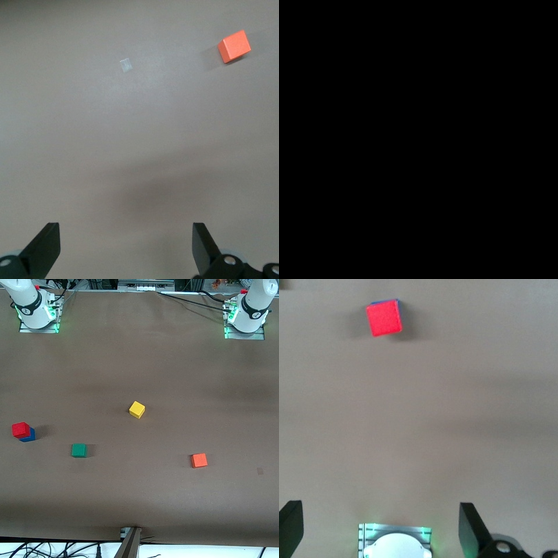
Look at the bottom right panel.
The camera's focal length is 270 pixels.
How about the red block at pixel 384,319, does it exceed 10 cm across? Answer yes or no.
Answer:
no
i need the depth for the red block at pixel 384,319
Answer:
44.6 cm
